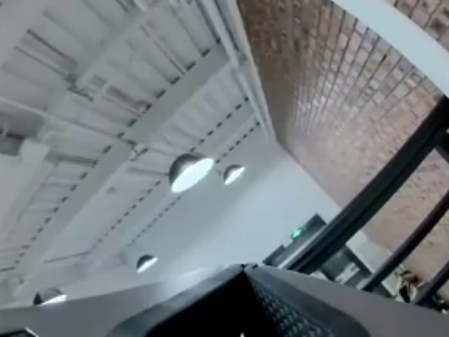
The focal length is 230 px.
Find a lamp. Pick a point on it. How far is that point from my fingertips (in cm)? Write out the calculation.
Where the fingertips would meet: pixel (232, 257), depth: about 10.7 cm
Lamp: pixel (190, 170), depth: about 232.2 cm
Ahead = object depth - fingertip depth = 232.2 - 10.7 = 221.5 cm
Right of the fingertips: about -56.7 cm
Down from the fingertips: about 17.5 cm
Total distance = sqrt(ahead^2 + right^2 + down^2) = sqrt(221.5^2 + (-56.7)^2 + 17.5^2) = 229.3 cm
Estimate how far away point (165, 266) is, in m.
5.160
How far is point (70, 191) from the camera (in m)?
2.839
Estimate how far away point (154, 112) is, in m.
2.856
